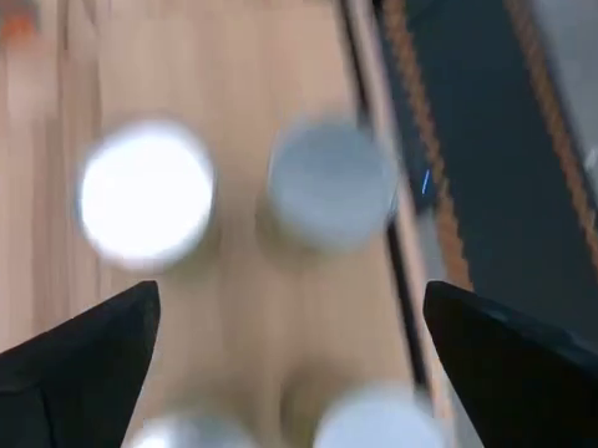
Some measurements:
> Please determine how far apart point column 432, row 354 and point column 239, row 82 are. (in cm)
26.1 cm
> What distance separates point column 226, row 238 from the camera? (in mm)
289 mm
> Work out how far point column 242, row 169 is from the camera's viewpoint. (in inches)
11.9 in
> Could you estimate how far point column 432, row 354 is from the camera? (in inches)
12.8 in
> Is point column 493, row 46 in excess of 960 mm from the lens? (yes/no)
yes
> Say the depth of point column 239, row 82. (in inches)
12.6 in
